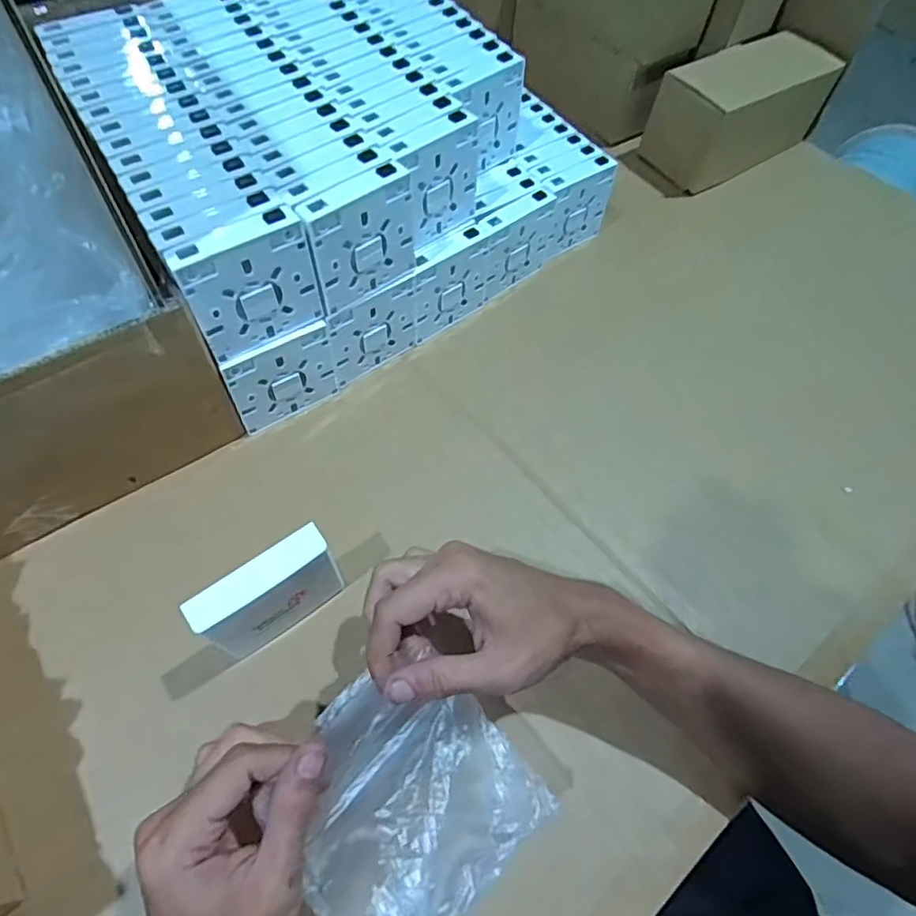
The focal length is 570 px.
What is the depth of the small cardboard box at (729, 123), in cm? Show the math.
Edge pixels: (640, 155), (837, 56)
Real size ≈ 26.6 cm
Size in the image = sqrt((837 - 640)^2 + (155 - 56)^2) = 220 px
Depth = focal length * real size / size in the image = 570 * 26.6 / 220 = 68.9 cm
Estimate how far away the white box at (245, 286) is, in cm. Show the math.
Edge pixels: (189, 310), (310, 254)
Real size ≈ 9.2 cm
Size in the image = sqrt((310 - 189)^2 + (310 - 254)^2) = 133 px
Depth = focal length * real size / size in the image = 570 * 9.2 / 133 = 39.4 cm
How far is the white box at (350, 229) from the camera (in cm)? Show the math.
Edge pixels: (312, 256), (417, 206)
Real size ≈ 8.7 cm
Size in the image = sqrt((417 - 312)^2 + (256 - 206)^2) = 116 px
Depth = focal length * real size / size in the image = 570 * 8.7 / 116 = 42.8 cm
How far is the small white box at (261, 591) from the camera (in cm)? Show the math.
Edge pixels: (192, 632), (328, 545)
Real size ≈ 10.4 cm
Size in the image = sqrt((328 - 192)^2 + (632 - 545)^2) = 161 px
Depth = focal length * real size / size in the image = 570 * 10.4 / 161 = 36.8 cm
